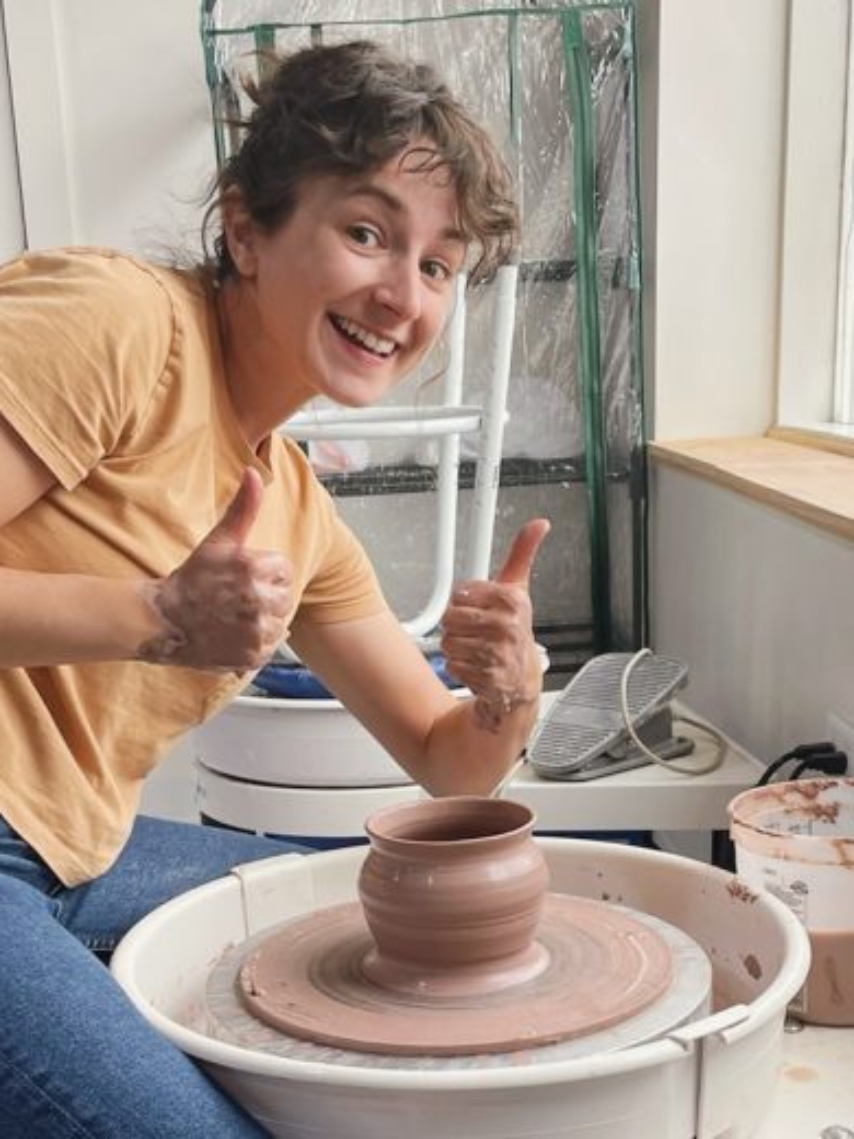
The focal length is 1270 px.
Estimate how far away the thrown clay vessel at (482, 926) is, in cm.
85.4
